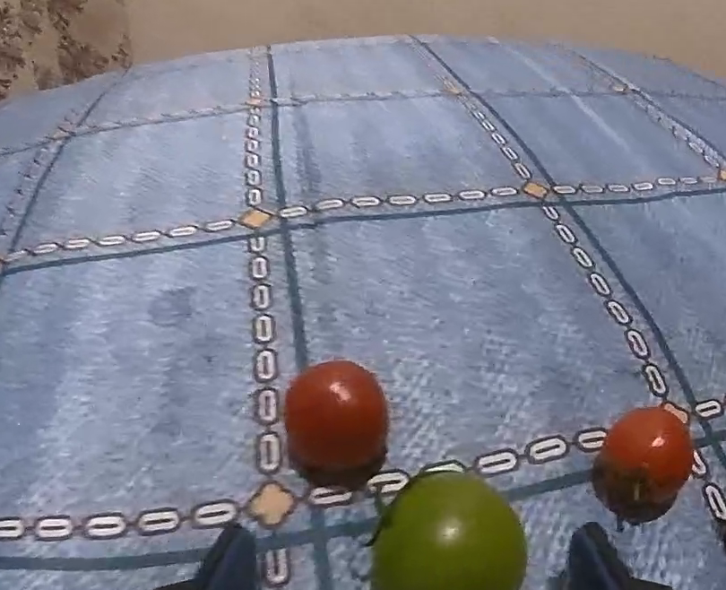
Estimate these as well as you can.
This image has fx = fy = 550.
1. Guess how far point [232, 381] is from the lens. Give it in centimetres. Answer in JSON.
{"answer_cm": 16.7}
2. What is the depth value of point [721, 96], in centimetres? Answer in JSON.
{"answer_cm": 37.3}
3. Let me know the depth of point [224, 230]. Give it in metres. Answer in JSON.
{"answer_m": 0.227}
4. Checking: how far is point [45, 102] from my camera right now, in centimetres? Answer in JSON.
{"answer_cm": 37.6}
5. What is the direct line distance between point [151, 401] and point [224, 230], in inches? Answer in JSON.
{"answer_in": 3.5}
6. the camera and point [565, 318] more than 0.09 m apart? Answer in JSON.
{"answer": true}
